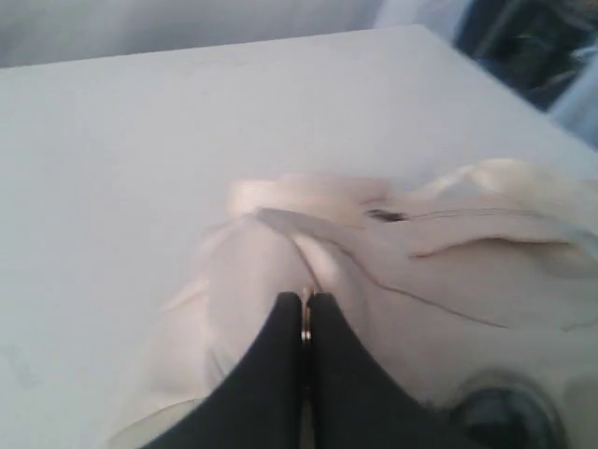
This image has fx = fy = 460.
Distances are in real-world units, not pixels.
The point at column 34, row 302 lies at a distance from the point at column 106, row 379 of about 6.0 centimetres.
From where the picture was taken, the point at column 98, row 383 is about 23.7 centimetres away.
Looking at the point at column 44, row 161 and the point at column 328, row 343, the camera sits closer to the point at column 328, row 343.
Out of the point at column 106, row 379 and the point at column 170, row 264, closest to the camera is the point at column 106, row 379.
The estimated distance from the point at column 98, row 383 to the point at column 328, row 343 is 19.3 centimetres.
The real-world distance between the point at column 44, row 161 and the point at column 75, row 298 is approximately 11.7 centimetres.
